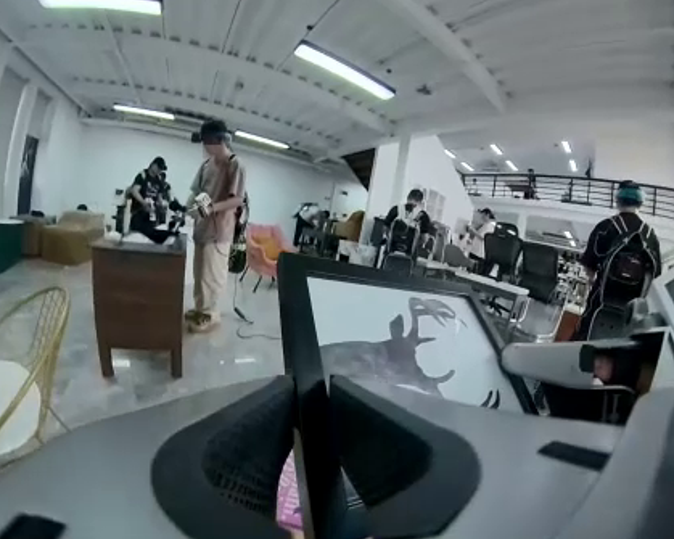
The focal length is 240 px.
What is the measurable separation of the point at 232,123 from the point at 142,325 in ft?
14.45

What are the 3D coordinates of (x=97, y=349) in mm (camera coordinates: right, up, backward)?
(-1507, -551, -1083)

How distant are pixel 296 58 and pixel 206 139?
5.586 ft

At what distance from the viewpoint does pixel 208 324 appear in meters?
1.75

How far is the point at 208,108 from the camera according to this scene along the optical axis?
3368 mm

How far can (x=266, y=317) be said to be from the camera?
89.82 inches

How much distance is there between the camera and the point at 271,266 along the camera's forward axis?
9.517ft

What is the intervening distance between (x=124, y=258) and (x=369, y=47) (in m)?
2.72

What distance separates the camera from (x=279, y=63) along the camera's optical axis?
227.3cm

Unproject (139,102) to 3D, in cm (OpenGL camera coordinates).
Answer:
(-338.9, 293.8, -283.7)

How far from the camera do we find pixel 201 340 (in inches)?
63.64

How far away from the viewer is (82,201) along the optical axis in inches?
127.27

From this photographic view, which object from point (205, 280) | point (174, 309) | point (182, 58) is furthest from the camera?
point (182, 58)

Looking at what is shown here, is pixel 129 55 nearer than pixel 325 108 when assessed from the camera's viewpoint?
Yes

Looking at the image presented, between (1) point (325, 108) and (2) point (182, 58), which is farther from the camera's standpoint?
(1) point (325, 108)

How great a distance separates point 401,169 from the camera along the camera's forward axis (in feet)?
11.28

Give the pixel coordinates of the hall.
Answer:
(211, 219)

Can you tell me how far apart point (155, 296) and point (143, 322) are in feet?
0.52
